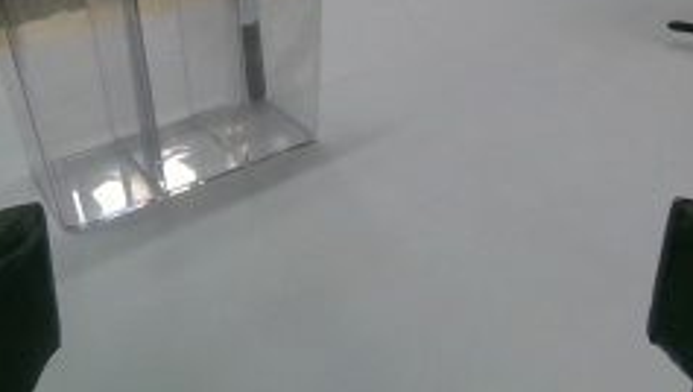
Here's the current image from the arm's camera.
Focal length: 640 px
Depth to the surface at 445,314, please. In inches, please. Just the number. 8.9
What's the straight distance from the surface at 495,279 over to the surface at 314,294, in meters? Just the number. 0.068
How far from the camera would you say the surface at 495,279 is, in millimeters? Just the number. 241
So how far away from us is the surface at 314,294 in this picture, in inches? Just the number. 9.1
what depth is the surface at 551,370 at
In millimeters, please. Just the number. 209
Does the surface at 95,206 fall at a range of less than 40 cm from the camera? yep
